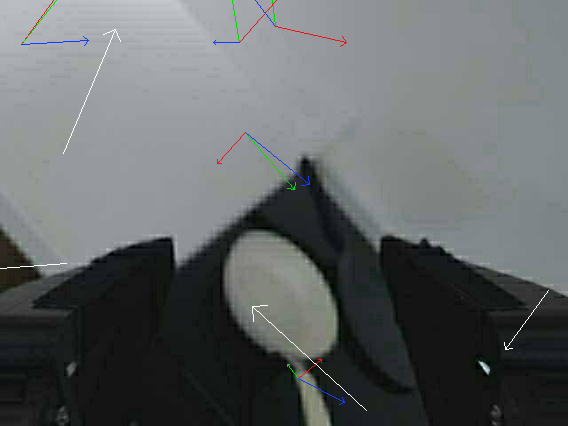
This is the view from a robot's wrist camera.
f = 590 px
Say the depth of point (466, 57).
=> 36.9 in
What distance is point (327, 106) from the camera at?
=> 41.0 in
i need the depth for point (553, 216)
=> 38.5 in
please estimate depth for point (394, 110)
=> 39.6 in
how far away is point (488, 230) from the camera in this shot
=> 40.3 in
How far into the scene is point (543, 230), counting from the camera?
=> 39.0 in
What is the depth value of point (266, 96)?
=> 42.2 in
